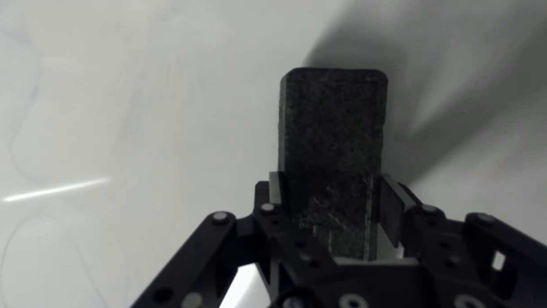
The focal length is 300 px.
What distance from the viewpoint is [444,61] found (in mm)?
161

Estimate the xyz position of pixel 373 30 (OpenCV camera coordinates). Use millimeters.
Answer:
(55, -68, 169)

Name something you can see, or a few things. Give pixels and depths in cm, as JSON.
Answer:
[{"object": "black rectangular eraser", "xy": [335, 127], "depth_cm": 14.8}]

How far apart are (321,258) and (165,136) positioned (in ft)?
0.508

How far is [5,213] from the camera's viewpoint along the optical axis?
0.831ft

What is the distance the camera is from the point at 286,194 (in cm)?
15.4

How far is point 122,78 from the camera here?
213 mm

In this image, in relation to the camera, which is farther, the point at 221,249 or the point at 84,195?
the point at 84,195

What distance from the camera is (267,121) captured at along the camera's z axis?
0.619 ft

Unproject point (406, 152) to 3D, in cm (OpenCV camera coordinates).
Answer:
(7.4, -0.1, 17.0)

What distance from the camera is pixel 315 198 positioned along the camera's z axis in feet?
0.502

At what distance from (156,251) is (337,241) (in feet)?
0.440

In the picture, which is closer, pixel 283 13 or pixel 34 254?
pixel 283 13

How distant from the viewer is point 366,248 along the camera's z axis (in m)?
0.156

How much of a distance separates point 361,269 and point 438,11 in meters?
0.141

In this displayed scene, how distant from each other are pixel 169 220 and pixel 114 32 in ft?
0.451

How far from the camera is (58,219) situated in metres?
0.239

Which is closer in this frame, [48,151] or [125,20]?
[125,20]
